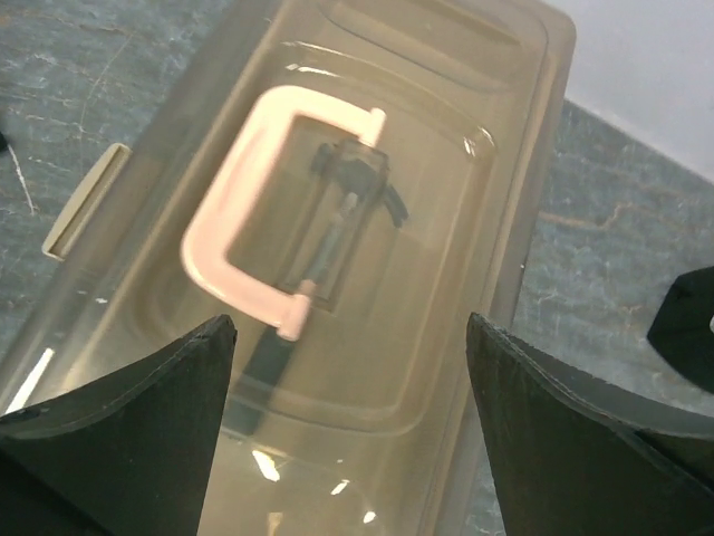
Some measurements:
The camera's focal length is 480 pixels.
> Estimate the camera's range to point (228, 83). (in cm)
23.2 cm.
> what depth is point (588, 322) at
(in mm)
477 mm.
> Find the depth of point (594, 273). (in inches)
19.6 in.
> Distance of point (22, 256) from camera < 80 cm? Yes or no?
Yes.
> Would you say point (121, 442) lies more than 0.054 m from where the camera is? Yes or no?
Yes.
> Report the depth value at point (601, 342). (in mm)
473 mm.
